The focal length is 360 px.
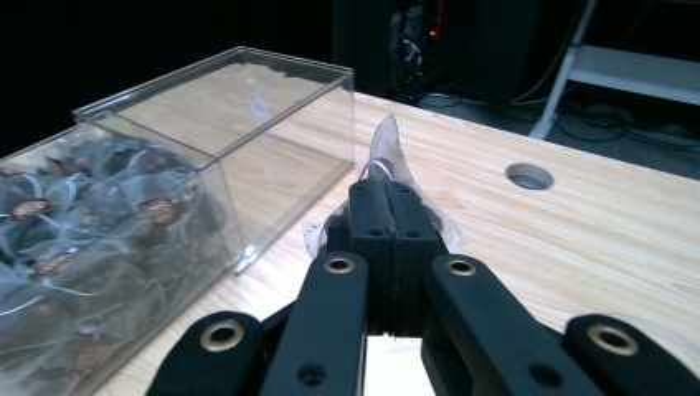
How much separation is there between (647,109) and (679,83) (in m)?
0.56

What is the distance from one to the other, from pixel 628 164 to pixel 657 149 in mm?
1603

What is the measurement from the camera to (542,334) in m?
0.06

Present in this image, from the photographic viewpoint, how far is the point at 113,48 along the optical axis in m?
1.04

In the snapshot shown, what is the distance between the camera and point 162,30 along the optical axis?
1.15 m

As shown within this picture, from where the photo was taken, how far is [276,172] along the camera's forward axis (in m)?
0.30

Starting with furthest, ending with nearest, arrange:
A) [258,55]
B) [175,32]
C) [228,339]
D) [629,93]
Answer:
1. [629,93]
2. [175,32]
3. [258,55]
4. [228,339]

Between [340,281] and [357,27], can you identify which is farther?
[357,27]

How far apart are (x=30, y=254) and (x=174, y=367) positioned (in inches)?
8.82

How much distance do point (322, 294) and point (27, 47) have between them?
1.20 meters

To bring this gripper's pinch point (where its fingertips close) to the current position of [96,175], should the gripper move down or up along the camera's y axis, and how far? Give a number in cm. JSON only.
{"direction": "up", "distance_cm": 2.2}

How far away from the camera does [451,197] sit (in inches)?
14.55

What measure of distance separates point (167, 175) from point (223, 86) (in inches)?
7.81

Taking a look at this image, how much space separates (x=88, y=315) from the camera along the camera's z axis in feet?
0.68

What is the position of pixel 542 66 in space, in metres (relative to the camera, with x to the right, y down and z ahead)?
(0.953, -0.647, 1.760)

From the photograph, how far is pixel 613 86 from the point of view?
4.712 feet

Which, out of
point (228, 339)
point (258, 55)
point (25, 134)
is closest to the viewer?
point (228, 339)

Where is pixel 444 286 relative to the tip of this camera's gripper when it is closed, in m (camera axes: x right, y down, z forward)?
(0.009, 0.010, -0.045)

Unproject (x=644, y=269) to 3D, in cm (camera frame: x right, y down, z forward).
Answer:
(24.5, 6.0, 29.5)

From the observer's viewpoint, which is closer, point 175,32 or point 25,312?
point 25,312

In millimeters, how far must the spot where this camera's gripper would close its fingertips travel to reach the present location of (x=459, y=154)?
345

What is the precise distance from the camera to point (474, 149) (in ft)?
1.43

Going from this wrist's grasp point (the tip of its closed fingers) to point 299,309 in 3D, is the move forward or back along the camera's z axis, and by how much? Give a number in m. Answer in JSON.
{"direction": "back", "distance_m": 0.052}

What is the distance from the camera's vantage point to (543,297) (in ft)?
0.91

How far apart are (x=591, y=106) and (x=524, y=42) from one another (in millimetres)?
801

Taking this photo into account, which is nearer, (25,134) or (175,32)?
(25,134)

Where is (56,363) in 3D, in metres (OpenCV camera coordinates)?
(-0.165, 0.094, 0.201)
